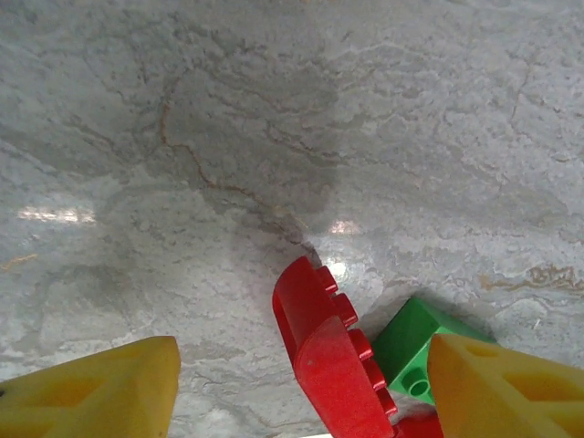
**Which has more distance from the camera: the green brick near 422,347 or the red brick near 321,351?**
The green brick, by depth.

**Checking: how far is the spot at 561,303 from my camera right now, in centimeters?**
Close to 17.0 cm.

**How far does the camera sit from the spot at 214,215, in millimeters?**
Depth: 108 mm.

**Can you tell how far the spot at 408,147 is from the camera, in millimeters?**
I'd say 116 mm.

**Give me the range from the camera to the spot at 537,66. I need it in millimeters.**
The camera is 116 mm from the spot at 537,66.

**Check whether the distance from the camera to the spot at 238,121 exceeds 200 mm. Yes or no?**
no

